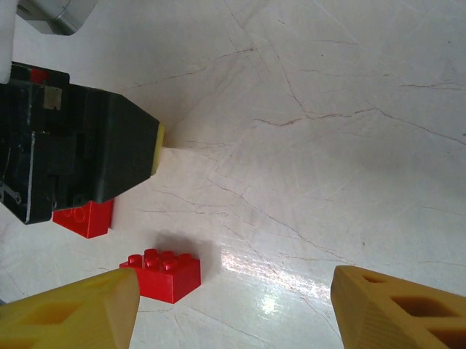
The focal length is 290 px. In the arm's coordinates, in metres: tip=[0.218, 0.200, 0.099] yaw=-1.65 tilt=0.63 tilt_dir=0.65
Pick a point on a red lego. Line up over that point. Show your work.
Red lego: at (164, 273)
Spot straight below the gripper: (298, 232)
Error right in the image ≈ -0.079 m
Error up in the image ≈ -0.027 m
Image right, in the arm's axes = (cos(yaw), sin(yaw)) = (cos(-1.65), sin(-1.65)) = (-0.079, -0.997)
Image up, in the arm's axes = (-sin(yaw), cos(yaw)) = (0.997, -0.079)
Move = error right · image right + error up · image up = -0.079 · (-0.079, -0.997) + (-0.027) · (0.997, -0.079) = (-0.021, 0.081) m
Target = tip + move = (0.218, 0.200) + (-0.021, 0.081) = (0.197, 0.281) m
Distance to move = √((-0.021)² + 0.081²) = 0.084 m
Lined up before moving (within 0.02 m)? 0.084 ≥ 0.02, so no
